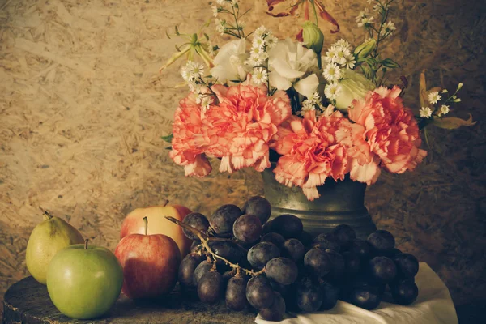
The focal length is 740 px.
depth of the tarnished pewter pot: 82 cm
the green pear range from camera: 81 cm
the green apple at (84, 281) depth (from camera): 71 cm
